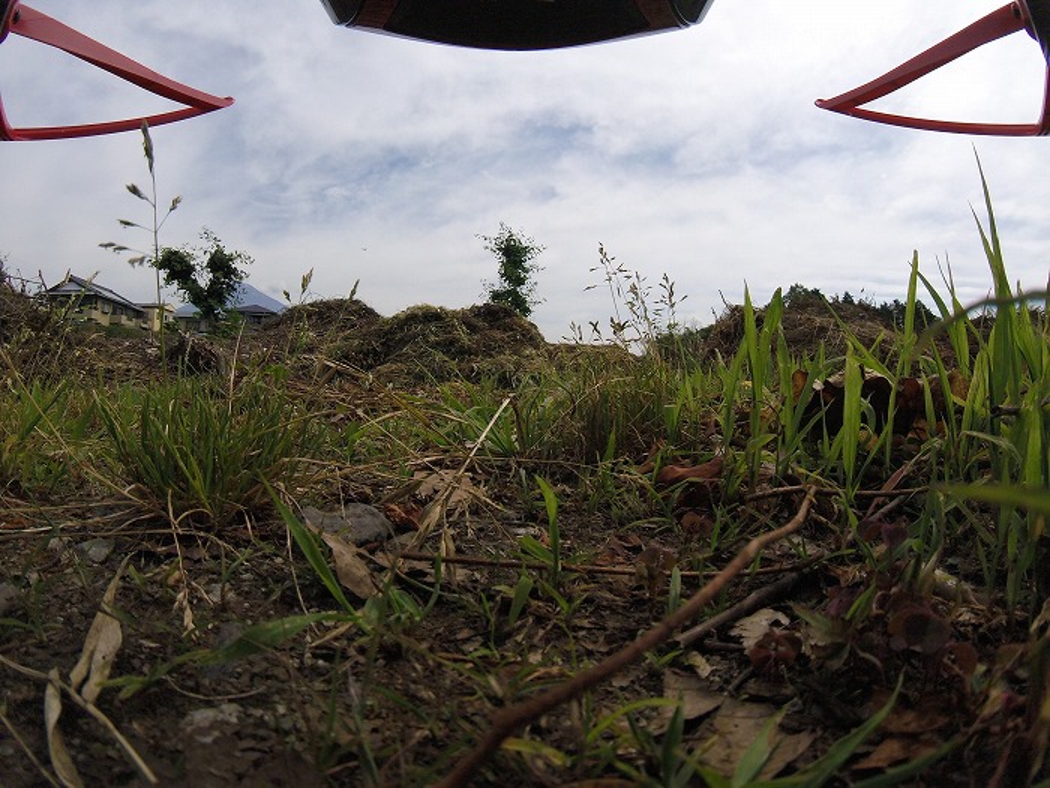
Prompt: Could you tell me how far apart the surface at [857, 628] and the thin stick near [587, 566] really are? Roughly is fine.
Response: 7 inches

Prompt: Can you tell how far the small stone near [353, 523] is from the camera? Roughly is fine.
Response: 30 inches

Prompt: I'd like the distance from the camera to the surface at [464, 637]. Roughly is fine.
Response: 25 inches

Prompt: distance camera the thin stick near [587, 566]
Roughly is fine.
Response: 27 inches

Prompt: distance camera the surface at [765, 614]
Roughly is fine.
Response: 26 inches

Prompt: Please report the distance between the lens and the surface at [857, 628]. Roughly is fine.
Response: 23 inches

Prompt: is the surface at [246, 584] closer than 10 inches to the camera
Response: no

